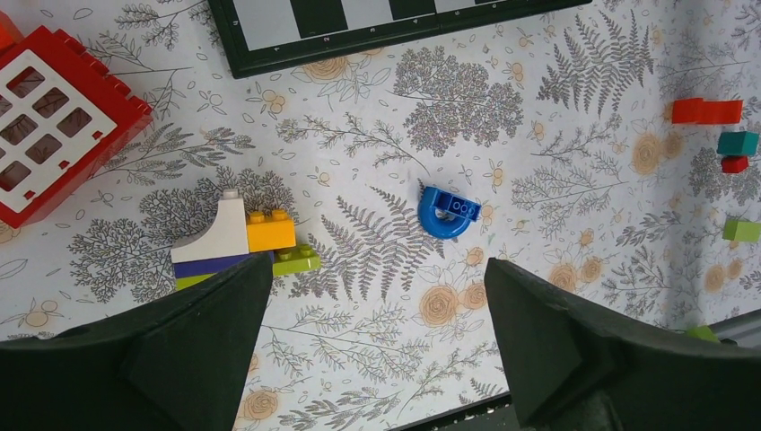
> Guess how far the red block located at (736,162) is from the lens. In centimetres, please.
About 45.7 centimetres.
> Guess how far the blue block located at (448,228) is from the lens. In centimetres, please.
About 33.5 centimetres.
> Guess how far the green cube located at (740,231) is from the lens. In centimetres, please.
About 48.4 centimetres.
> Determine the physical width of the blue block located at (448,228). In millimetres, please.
That'd be about 48 millimetres.
